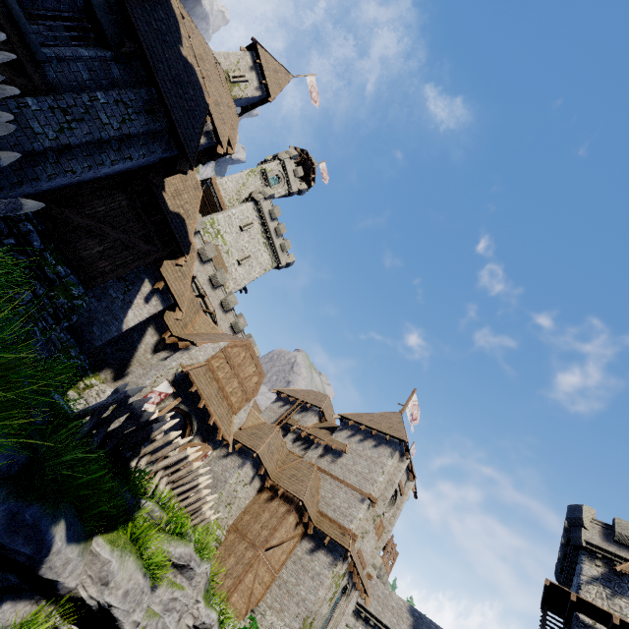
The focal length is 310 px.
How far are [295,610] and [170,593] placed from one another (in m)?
13.9

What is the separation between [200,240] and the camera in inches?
1270

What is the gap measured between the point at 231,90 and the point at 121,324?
1979 centimetres

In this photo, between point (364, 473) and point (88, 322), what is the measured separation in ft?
70.6

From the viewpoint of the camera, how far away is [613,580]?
22.4 meters

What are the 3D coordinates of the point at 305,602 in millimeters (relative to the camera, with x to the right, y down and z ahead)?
(-558, 17226, 18781)

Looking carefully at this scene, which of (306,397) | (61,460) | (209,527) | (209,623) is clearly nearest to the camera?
(61,460)

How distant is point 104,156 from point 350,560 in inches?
999

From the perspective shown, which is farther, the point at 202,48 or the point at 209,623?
the point at 202,48

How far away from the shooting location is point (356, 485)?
24219 mm

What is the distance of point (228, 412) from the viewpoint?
19375 millimetres

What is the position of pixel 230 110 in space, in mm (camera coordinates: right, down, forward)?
(-5035, -12219, 18844)

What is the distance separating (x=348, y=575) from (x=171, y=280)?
73.4 ft

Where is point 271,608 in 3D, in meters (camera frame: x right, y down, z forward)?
(-2.58, 17.74, 18.95)

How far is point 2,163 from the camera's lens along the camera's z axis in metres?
4.96

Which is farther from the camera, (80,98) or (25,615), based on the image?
(80,98)

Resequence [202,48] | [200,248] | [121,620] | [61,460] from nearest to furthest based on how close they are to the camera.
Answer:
[61,460], [121,620], [202,48], [200,248]

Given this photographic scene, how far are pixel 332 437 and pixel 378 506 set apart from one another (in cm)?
678

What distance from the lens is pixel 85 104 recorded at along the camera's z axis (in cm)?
759

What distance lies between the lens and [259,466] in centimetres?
2219

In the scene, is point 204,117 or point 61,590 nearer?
point 61,590

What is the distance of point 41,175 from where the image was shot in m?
7.30

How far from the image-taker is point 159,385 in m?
15.9
